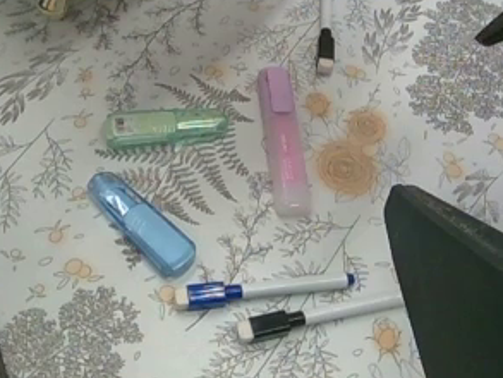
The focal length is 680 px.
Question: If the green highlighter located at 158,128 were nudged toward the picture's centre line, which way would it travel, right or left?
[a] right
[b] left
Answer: a

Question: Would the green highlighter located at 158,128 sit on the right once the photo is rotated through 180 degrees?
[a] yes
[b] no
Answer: a

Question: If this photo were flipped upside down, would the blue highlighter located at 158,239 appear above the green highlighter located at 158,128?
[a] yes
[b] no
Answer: a

